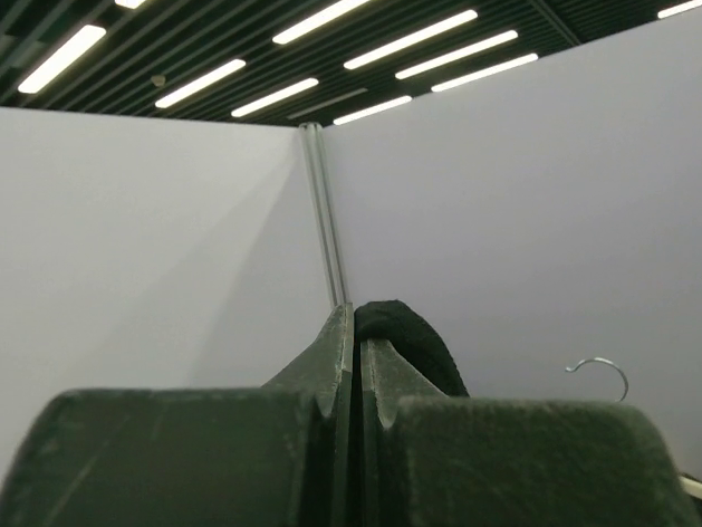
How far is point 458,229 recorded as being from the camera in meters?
0.76

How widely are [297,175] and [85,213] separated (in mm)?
402

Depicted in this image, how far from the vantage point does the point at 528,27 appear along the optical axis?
316.8 cm

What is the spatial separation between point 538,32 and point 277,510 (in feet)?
12.87

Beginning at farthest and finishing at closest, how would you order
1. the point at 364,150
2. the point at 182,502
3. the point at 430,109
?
the point at 364,150
the point at 430,109
the point at 182,502

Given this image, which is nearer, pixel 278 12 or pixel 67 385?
pixel 67 385

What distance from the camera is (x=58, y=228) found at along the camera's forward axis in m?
0.54

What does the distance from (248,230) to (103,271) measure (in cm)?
25.1

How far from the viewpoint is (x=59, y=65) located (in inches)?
111.88

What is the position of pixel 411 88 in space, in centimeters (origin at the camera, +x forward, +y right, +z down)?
(381.2, 52.9, -153.2)

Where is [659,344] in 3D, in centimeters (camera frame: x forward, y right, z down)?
(60.9, 44.2, 11.6)

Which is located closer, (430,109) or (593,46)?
(593,46)

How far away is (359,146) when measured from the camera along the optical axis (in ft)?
2.76

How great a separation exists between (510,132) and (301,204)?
41.0 cm

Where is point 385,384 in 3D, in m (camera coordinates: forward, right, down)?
(0.083, 0.007, 0.023)

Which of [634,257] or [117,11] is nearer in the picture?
[634,257]

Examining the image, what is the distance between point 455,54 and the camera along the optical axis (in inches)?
131.18

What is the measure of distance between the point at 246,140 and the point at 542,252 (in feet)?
1.76

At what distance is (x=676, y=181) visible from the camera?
563 mm

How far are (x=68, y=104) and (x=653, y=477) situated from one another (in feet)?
13.83

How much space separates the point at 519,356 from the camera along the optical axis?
73.5cm

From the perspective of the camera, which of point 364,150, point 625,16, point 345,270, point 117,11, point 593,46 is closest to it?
point 593,46

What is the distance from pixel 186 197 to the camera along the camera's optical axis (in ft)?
2.22
